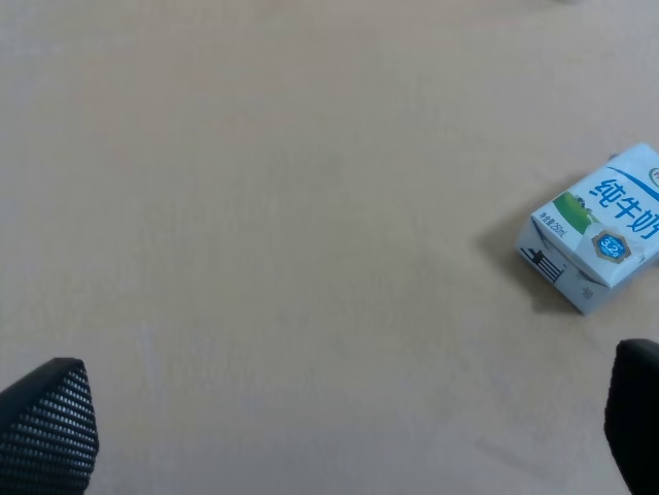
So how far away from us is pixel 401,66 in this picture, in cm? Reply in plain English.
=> Pixel 401,66 is at a depth of 52.2 centimeters.
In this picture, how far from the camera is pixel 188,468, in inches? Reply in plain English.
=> From the lens, pixel 188,468 is about 13.5 inches away.
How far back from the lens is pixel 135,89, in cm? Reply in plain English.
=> Pixel 135,89 sits 50.6 centimeters from the camera.
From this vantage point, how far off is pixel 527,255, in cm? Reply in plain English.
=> Along the camera's viewing axis, pixel 527,255 is 41.1 centimeters out.
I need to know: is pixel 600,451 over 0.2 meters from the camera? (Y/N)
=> Y
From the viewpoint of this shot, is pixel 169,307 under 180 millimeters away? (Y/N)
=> N
